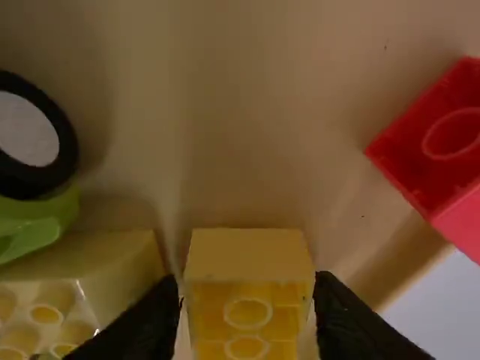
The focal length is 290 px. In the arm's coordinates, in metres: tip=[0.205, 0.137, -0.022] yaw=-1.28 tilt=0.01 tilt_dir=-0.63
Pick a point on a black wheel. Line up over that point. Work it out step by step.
Black wheel: pixel (64, 158)
Where the gripper would land: (247, 289)
Gap right in the image ≈ -0.045 m
Gap up in the image ≈ 0.047 m
Image right, in the arm's axes = (cos(yaw), sin(yaw)) = (cos(-1.28), sin(-1.28)) = (0.287, -0.958)
Image up, in the arm's axes = (-sin(yaw), cos(yaw)) = (0.958, 0.287)
Move = gap right * image right + gap up * image up = -0.045 * (0.287, -0.958) + 0.047 * (0.958, 0.287) = (0.032, 0.057) m
Goal = tip + move = (0.205, 0.137) + (0.032, 0.057) = (0.237, 0.194) m
Length of the move = sqrt(0.032^2 + 0.057^2) = 0.065 m
Lined up before moving (within 0.02 m)? 0.065 >= 0.02, so no
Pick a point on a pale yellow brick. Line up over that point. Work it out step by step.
Pale yellow brick: pixel (76, 278)
Where the gripper would land: (247, 289)
Gap right in the image ≈ -0.040 m
Gap up in the image ≈ 0.023 m
Image right, in the arm's axes = (cos(yaw), sin(yaw)) = (cos(-1.28), sin(-1.28)) = (0.287, -0.958)
Image up, in the arm's axes = (-sin(yaw), cos(yaw)) = (0.958, 0.287)
Move = gap right * image right + gap up * image up = -0.040 * (0.287, -0.958) + 0.023 * (0.958, 0.287) = (0.011, 0.045) m
Goal = tip + move = (0.205, 0.137) + (0.011, 0.045) = (0.216, 0.182) m
Length of the move = sqrt(0.011^2 + 0.045^2) = 0.046 m
Lined up before moving (within 0.02 m)? 0.046 >= 0.02, so no
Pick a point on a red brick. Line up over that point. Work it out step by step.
Red brick: pixel (431, 143)
Where the gripper would land: (247, 289)
Gap right in the image ≈ 0.038 m
Gap up in the image ≈ 0.054 m
Image right, in the arm's axes = (cos(yaw), sin(yaw)) = (cos(-1.28), sin(-1.28)) = (0.287, -0.958)
Image up, in the arm's axes = (-sin(yaw), cos(yaw)) = (0.958, 0.287)
Move = gap right * image right + gap up * image up = 0.038 * (0.287, -0.958) + 0.054 * (0.958, 0.287) = (0.063, -0.021) m
Goal = tip + move = (0.205, 0.137) + (0.063, -0.021) = (0.268, 0.116) m
Length of the move = sqrt(0.063^2 + (-0.021)^2) = 0.066 m
Lined up before moving (within 0.02 m)? 0.066 >= 0.02, so no
